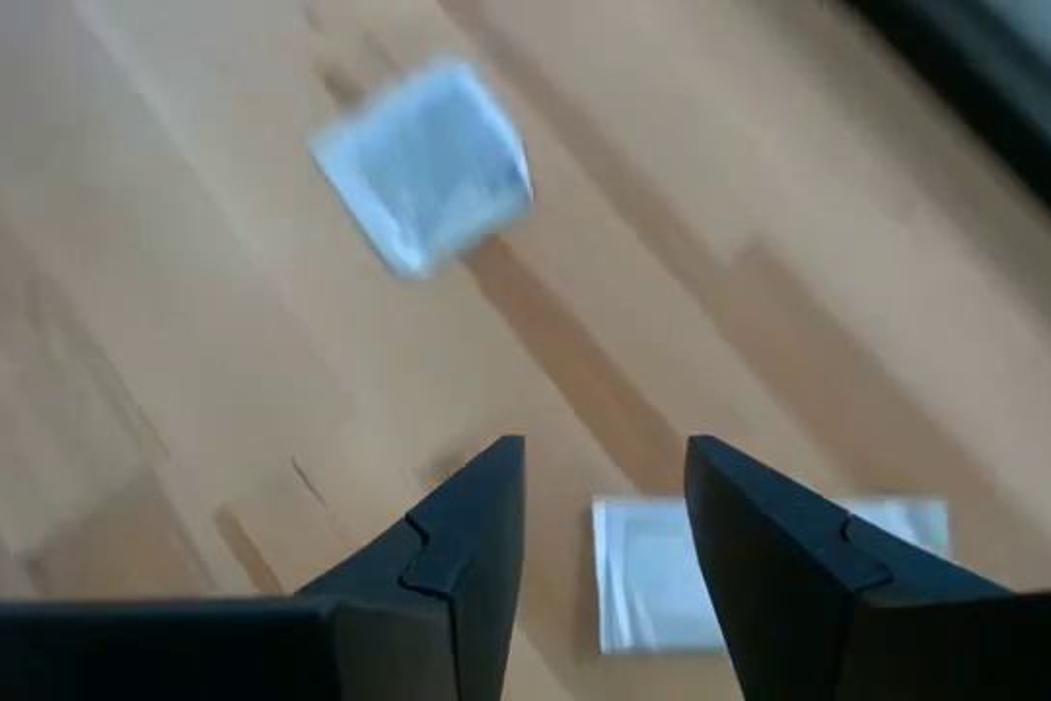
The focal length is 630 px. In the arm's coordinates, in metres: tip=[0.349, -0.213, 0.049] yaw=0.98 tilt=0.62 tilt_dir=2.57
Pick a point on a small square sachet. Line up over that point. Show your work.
Small square sachet: at (423, 158)
Going straight down, the gripper lands at: (598, 481)
Gap right in the picture ~ -0.049 m
Gap up in the picture ~ 0.091 m
Picture right, in the arm's axes = (cos(yaw), sin(yaw)) = (cos(0.98), sin(0.98)) = (0.557, 0.830)
Picture up, in the arm's axes = (-sin(yaw), cos(yaw)) = (-0.830, 0.557)
Move = gap right * picture right + gap up * picture up = -0.049 * (0.557, 0.830) + 0.091 * (-0.830, 0.557) = (-0.103, 0.010) m
Goal = tip + move = (0.349, -0.213) + (-0.103, 0.010) = (0.246, -0.203) m
Length of the move = sqrt((-0.103)**2 + 0.010**2) = 0.103 m
Lined up to begin with (within 0.02 m)? 0.103 >= 0.02, so no
